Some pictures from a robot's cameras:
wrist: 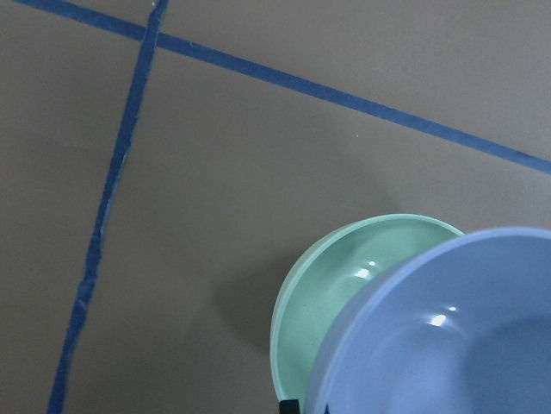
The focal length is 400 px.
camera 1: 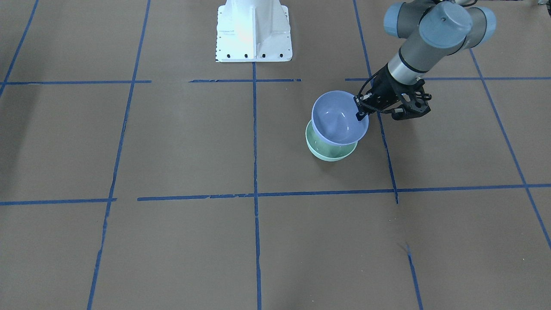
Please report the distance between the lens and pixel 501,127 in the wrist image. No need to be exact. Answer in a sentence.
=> It's 31 cm away.
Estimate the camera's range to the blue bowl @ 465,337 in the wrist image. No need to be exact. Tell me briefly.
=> Roughly 20 cm from the viewpoint.
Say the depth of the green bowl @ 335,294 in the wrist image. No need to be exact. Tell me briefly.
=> About 28 cm from the camera.
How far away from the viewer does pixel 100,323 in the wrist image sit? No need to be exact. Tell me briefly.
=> Roughly 26 cm from the viewpoint.
